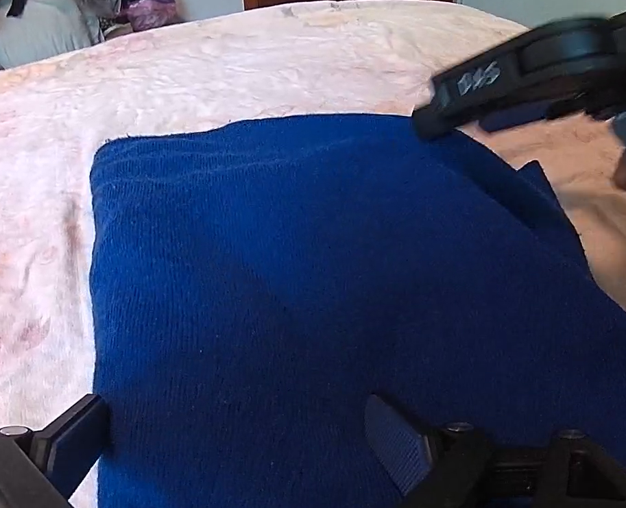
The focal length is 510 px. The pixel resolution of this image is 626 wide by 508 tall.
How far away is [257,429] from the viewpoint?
13.0cm

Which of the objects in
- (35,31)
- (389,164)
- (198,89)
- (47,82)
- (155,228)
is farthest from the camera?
(35,31)

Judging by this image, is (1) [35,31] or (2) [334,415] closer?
(2) [334,415]

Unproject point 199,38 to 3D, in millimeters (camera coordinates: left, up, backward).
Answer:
(125, 251, -551)

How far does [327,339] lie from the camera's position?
15.5 cm

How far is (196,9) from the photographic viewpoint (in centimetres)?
213.6

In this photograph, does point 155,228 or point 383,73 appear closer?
point 155,228

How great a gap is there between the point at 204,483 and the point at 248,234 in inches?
3.64

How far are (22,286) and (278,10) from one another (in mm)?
541

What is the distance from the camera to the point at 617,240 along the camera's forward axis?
0.258 m

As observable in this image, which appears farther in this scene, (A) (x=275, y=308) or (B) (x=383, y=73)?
(B) (x=383, y=73)

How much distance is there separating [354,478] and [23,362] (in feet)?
0.498

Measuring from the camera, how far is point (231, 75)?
17.77 inches

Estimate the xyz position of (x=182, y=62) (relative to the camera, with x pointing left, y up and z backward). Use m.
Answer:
(0.128, 0.196, -0.487)

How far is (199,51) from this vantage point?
514mm

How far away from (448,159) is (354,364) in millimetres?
136

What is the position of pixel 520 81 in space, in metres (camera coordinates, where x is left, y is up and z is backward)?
(-0.078, 0.063, -0.173)

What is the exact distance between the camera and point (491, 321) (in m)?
0.161

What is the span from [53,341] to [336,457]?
143 mm

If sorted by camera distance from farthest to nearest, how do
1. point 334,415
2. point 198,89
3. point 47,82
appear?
point 47,82 → point 198,89 → point 334,415

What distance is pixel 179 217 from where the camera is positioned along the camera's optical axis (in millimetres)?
190

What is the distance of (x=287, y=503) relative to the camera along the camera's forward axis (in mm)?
117

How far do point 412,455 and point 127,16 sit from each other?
2044mm
